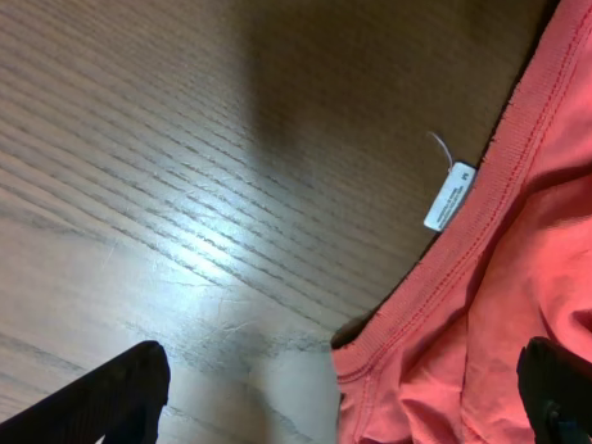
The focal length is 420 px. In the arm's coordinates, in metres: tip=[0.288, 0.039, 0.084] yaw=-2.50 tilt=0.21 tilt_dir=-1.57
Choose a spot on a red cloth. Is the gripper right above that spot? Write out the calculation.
Red cloth: at (591, 253)
Going straight down, the gripper lands at: (316, 229)
Offset right in the image ≈ 0.111 m
Offset up in the image ≈ -0.005 m
Image right, in the arm's axes = (cos(yaw), sin(yaw)) = (cos(-2.50), sin(-2.50)) = (-0.801, -0.598)
Image up, in the arm's axes = (-sin(yaw), cos(yaw)) = (0.598, -0.801)
Move = offset right · image right + offset up · image up = 0.111 · (-0.801, -0.598) + (-0.005) · (0.598, -0.801) = (-0.092, -0.062) m
Target = tip + move = (0.288, 0.039) + (-0.092, -0.062) = (0.196, -0.023) m
Length of the move = √((-0.092)² + (-0.062)²) = 0.111 m
Lined up (within 0.02 m)? 0.111 ≥ 0.02, so no
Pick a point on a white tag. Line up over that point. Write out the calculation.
White tag: at (448, 200)
Going straight down, the gripper lands at: (316, 229)
Offset right in the image ≈ 0.059 m
Offset up in the image ≈ 0.012 m
Image right, in the arm's axes = (cos(yaw), sin(yaw)) = (cos(-2.50), sin(-2.50)) = (-0.801, -0.598)
Image up, in the arm's axes = (-sin(yaw), cos(yaw)) = (0.598, -0.801)
Move = offset right · image right + offset up · image up = 0.059 · (-0.801, -0.598) + 0.012 · (0.598, -0.801) = (-0.040, -0.045) m
Target = tip + move = (0.288, 0.039) + (-0.040, -0.045) = (0.248, -0.006) m
Length of the move = √((-0.040)² + (-0.045)²) = 0.060 m
Lined up already (within 0.02 m)? 0.060 ≥ 0.02, so no
